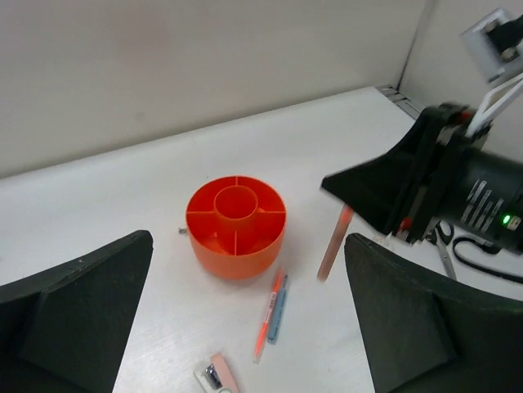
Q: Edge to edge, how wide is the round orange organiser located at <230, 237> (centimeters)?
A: 14.2 centimeters
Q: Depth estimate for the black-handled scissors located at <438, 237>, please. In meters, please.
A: 0.565 meters
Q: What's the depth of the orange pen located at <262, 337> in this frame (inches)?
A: 17.7 inches
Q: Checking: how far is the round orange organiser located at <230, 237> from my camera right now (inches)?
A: 18.4 inches
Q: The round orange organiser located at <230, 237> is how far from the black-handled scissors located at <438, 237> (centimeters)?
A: 37.5 centimeters
